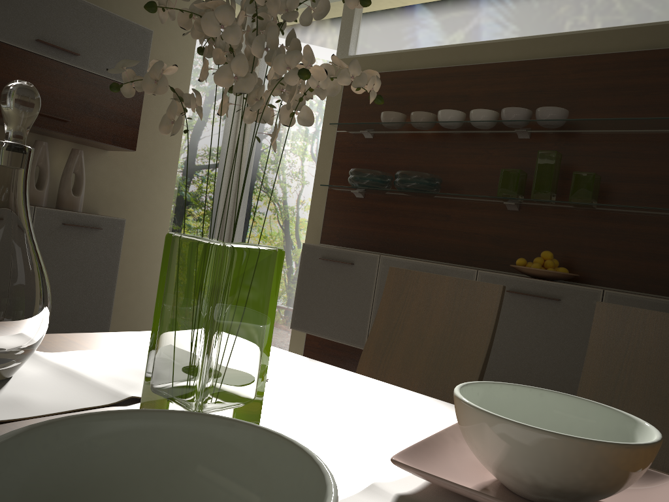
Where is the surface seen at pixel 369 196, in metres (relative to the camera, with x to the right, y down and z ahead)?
(0.24, -0.37, 3.90)

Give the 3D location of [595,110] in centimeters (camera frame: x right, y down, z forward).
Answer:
(137, -73, 304)

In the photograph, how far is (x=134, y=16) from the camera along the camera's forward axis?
3985 millimetres

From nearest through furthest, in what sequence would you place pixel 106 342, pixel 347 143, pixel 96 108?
pixel 106 342 < pixel 96 108 < pixel 347 143

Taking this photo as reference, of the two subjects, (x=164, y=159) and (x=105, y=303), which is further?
(x=164, y=159)

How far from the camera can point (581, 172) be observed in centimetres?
287

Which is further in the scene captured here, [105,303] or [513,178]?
[105,303]

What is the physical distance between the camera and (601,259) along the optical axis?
2.96m

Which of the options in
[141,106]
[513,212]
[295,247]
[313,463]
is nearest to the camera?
[313,463]

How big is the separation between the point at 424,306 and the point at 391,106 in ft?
8.20

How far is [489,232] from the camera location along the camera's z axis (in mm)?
3348

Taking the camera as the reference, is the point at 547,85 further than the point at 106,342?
Yes

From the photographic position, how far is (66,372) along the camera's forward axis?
0.90 meters

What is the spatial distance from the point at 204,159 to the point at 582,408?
4.30m

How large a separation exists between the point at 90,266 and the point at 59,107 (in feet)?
3.15

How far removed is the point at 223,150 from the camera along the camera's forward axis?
4867 mm

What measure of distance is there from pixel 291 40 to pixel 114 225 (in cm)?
325

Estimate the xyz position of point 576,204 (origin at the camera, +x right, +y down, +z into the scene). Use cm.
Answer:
(118, -23, 283)

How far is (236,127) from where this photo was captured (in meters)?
4.93

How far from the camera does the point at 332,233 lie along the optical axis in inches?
160

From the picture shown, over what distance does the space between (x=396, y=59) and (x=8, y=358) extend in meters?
3.53

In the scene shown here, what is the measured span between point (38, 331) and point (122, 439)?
448 millimetres

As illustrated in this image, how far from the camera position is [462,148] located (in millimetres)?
3497
